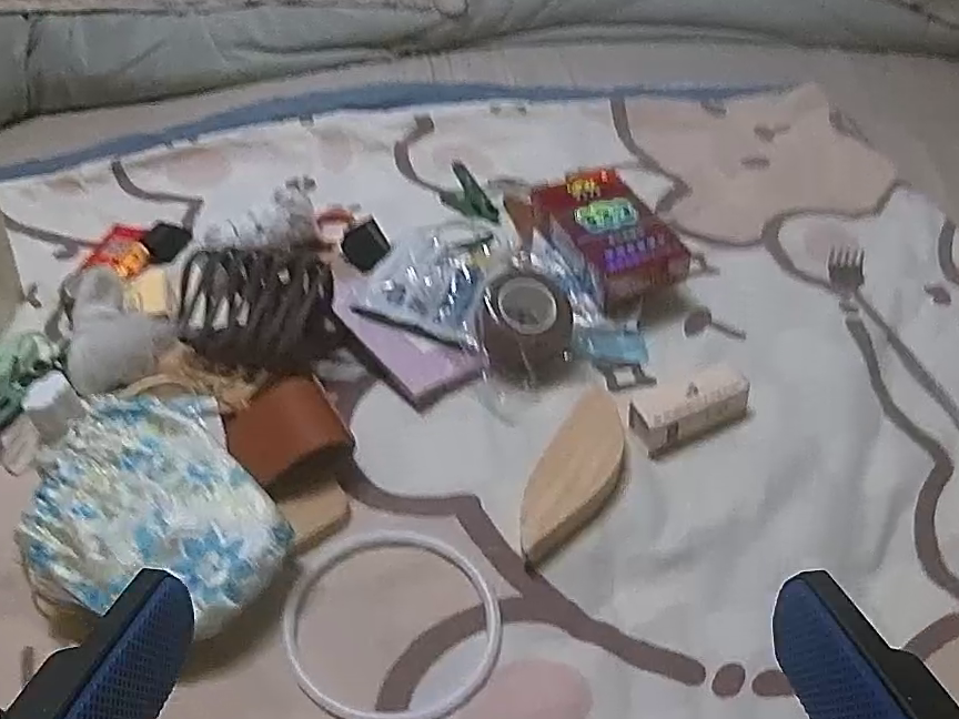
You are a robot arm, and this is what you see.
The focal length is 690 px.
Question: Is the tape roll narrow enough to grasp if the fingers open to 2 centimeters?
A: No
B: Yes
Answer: A

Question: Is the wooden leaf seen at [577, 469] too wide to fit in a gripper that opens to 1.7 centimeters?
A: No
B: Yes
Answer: B

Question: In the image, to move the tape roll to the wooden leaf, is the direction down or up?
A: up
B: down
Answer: B

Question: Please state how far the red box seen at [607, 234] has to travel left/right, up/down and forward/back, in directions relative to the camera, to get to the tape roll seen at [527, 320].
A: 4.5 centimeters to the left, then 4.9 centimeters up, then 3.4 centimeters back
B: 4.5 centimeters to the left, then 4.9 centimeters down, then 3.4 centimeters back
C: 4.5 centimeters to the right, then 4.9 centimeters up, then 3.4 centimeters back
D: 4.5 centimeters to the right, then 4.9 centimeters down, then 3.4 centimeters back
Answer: B

